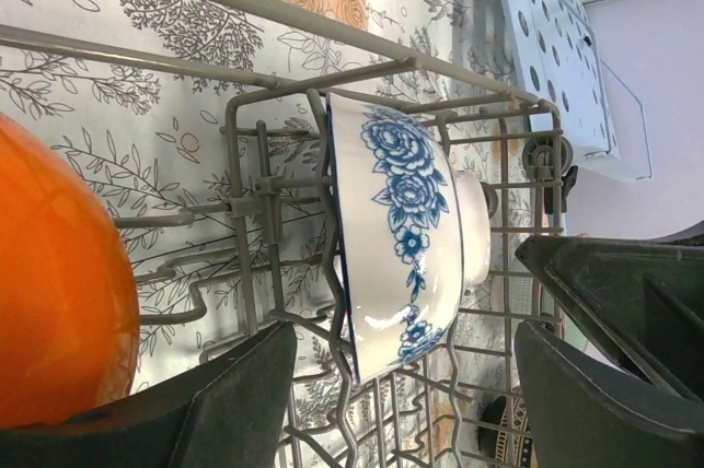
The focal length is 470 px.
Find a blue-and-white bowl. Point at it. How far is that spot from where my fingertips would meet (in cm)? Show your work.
Where the fingertips would meet: pixel (407, 326), depth ≈ 14.9 cm
Blue-and-white bowl: pixel (403, 278), depth ≈ 15.2 cm
Forward = object depth - fingertip depth = 15.2 - 14.9 = 0.3 cm
Right of the fingertips ≈ -0.1 cm
Down from the fingertips ≈ -1.5 cm
Distance = √(forward² + right² + down²) = √(0.3² + (-0.1)² + (-1.5)²) = 1.5 cm
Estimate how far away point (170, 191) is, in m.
0.178
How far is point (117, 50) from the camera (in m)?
0.158
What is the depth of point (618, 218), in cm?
69.7
